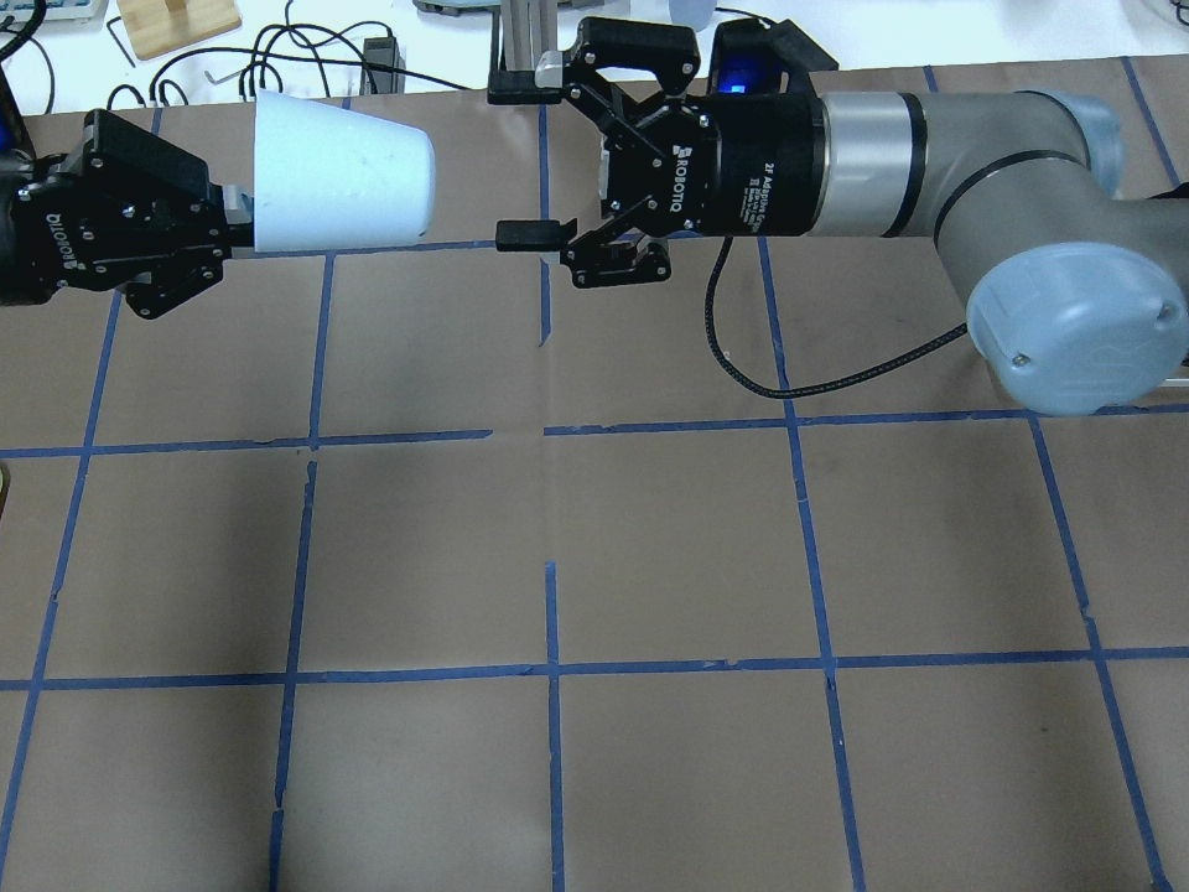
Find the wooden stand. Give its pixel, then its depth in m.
(152, 27), 1.260 m
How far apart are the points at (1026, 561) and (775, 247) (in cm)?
40.7
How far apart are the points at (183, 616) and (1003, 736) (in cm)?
74.8
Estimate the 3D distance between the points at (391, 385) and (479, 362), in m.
0.096
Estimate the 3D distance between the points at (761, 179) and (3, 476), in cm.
82.1
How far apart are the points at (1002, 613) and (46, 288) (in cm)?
79.1
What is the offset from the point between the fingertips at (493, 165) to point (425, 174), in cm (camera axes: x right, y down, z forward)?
-3.1, 2.2, -5.4
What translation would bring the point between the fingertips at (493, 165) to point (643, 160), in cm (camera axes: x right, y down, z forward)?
7.9, 0.6, -2.7
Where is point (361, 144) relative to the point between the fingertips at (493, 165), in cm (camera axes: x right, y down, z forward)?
-6.1, 1.0, -6.2
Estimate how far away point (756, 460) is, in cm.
86.2
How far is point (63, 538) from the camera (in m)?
0.865
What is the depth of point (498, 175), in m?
1.029
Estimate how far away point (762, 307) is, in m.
0.934
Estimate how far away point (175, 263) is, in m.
0.447
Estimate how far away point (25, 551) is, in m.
0.863
